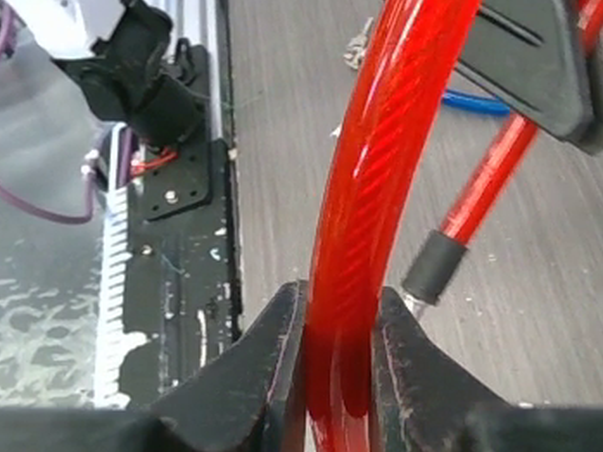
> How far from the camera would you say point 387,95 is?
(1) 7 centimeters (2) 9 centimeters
2
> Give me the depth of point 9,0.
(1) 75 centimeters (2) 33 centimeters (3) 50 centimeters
3
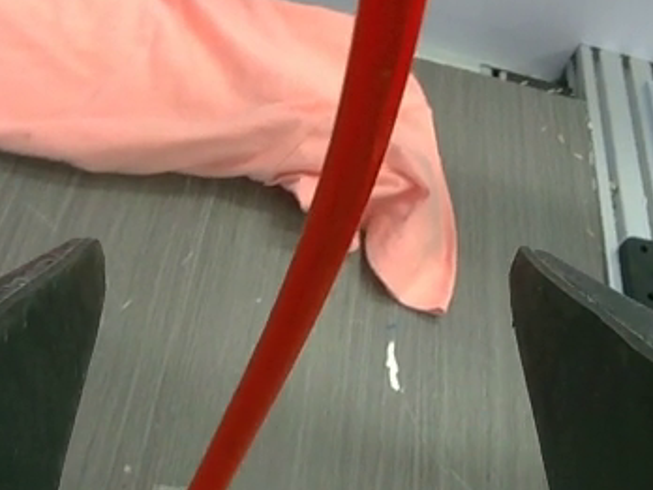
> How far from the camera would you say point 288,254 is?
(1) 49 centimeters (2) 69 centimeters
1
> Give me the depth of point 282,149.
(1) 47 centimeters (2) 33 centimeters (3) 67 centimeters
1
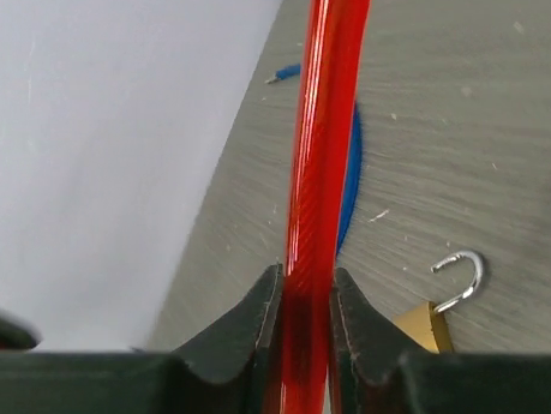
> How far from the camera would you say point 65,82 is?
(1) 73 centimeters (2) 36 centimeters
1
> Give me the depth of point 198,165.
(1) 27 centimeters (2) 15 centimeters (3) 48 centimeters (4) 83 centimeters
4
